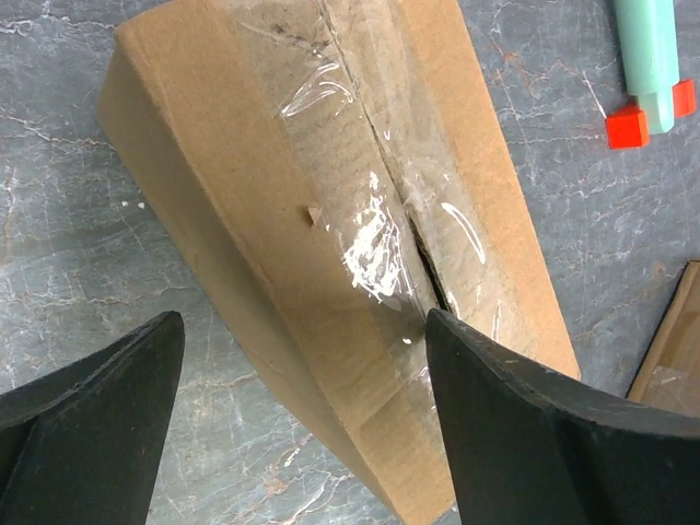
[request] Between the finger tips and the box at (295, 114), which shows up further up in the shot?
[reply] The box at (295, 114)
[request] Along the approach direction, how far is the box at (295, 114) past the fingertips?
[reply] Approximately 2.3cm
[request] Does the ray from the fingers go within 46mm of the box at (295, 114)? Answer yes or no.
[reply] No
